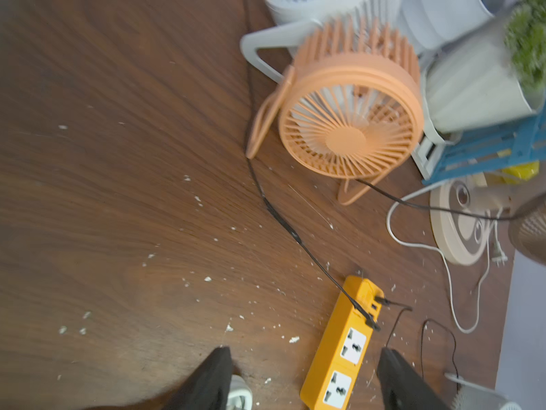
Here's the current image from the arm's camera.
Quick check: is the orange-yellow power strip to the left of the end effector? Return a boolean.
False
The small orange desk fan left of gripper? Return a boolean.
False
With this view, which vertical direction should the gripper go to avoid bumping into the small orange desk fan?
down
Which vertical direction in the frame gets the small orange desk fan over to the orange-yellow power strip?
down
